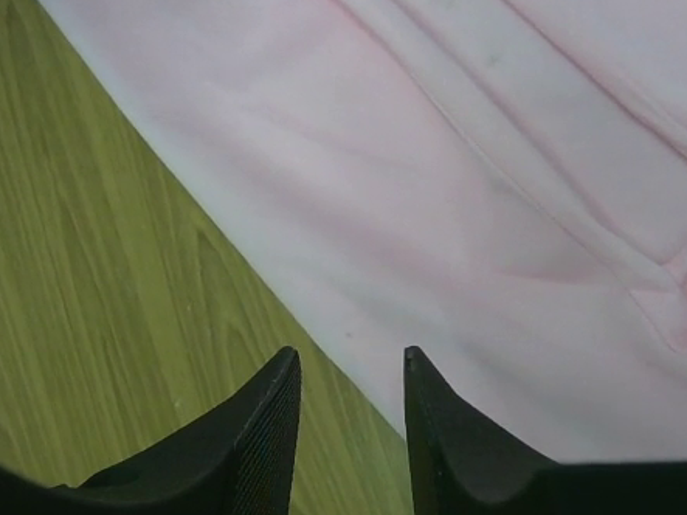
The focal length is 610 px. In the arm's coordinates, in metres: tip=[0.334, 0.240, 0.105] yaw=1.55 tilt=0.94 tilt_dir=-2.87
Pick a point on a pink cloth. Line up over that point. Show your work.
Pink cloth: pixel (543, 146)
Going straight down, the gripper lands at: (440, 335)
Offset right in the picture: about 0.039 m
Offset up in the picture: about 0.067 m
Picture right, in the arm's axes = (cos(yaw), sin(yaw)) = (cos(1.55), sin(1.55)) = (0.021, 1.000)
Picture up, in the arm's axes = (-sin(yaw), cos(yaw)) = (-1.000, 0.021)
Move = offset right * picture right + offset up * picture up = 0.039 * (0.021, 1.000) + 0.067 * (-1.000, 0.021) = (-0.066, 0.040) m
New position = tip + move = (0.334, 0.240) + (-0.066, 0.040) = (0.268, 0.280) m
Length of the move = sqrt((-0.066)^2 + 0.040^2) = 0.077 m
Already lined up (within 0.02 m)? 0.077 >= 0.02, so no
